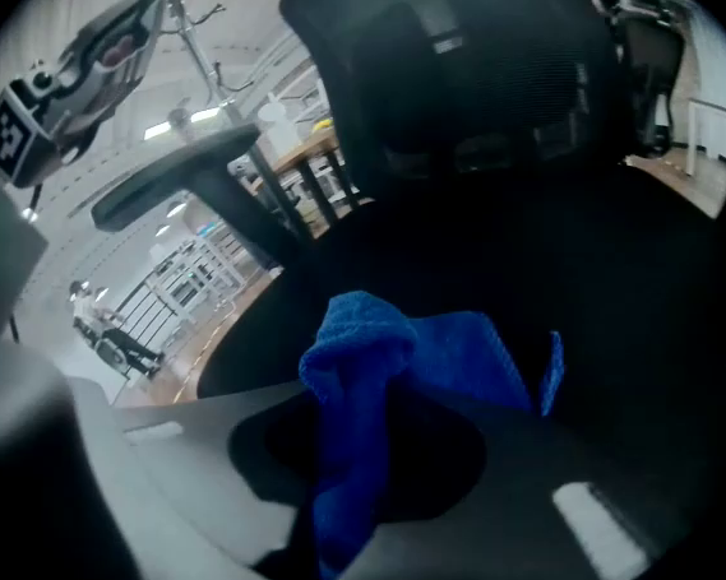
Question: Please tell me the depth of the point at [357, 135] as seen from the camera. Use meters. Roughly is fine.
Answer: 0.27 m from the camera.

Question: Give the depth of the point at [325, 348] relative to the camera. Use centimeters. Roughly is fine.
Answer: Close to 8 cm.

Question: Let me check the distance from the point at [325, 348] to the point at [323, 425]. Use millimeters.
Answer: About 40 mm.

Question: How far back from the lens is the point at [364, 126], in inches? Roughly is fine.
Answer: Around 10 in.

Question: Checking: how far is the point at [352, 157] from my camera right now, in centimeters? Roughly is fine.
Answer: Looks like 31 cm.

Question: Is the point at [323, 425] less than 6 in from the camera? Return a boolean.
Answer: true

